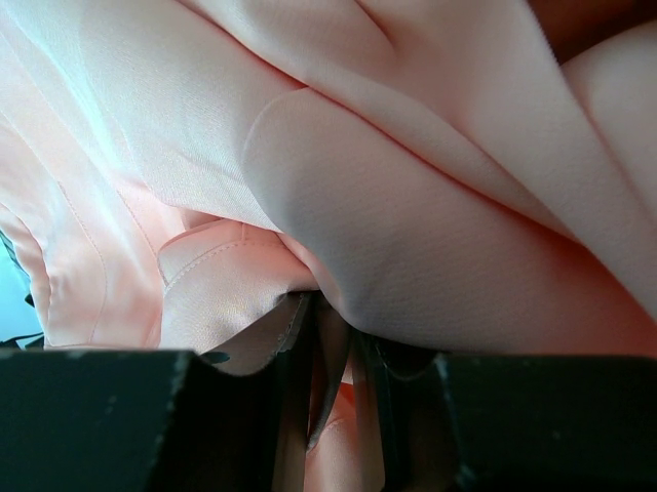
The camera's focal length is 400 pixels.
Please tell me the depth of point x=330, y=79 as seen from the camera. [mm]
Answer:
79
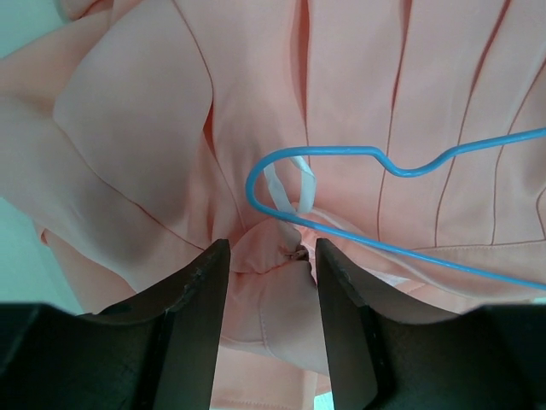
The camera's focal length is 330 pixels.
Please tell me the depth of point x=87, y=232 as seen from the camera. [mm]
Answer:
128
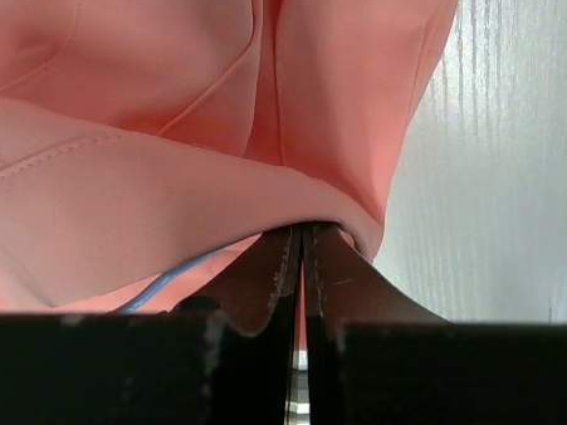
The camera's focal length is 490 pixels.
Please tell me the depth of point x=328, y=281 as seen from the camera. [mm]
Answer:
81
